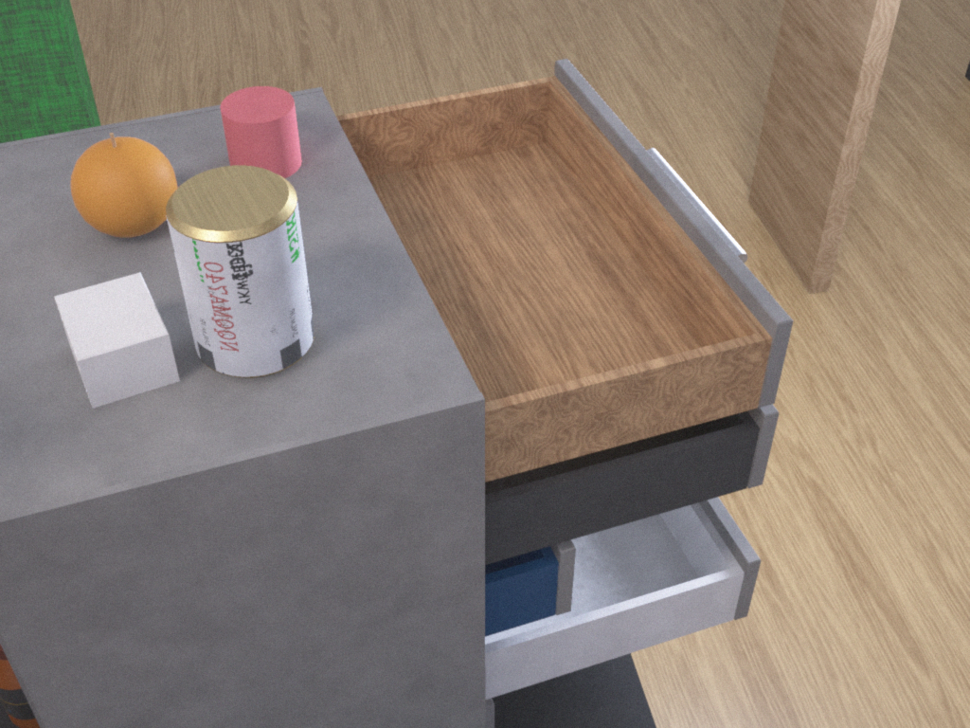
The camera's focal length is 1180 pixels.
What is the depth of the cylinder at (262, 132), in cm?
84.8
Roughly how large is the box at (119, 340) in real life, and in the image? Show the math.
Actual size ≈ 7.4 cm
Endpoints: (101, 283), (136, 393)
Size in pixels = √((136 - 101)² + (393 - 283)²) = 115 px
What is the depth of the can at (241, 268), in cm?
70.1
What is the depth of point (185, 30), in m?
3.443
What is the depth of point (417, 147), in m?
1.033
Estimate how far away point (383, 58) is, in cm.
331.9
